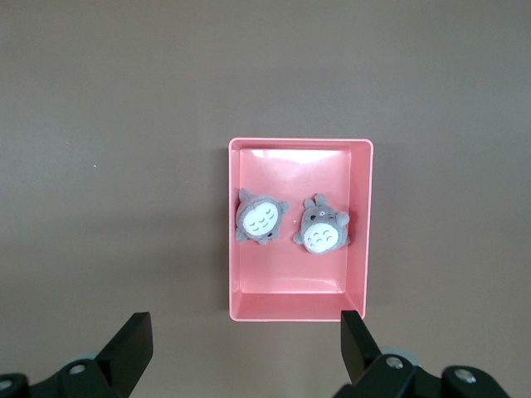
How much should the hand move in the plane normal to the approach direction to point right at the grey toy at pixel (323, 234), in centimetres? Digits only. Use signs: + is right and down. (12, 5)
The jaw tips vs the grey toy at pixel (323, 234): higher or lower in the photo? lower
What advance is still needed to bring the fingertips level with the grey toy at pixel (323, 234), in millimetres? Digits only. 413
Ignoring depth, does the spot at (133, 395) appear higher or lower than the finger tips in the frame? lower
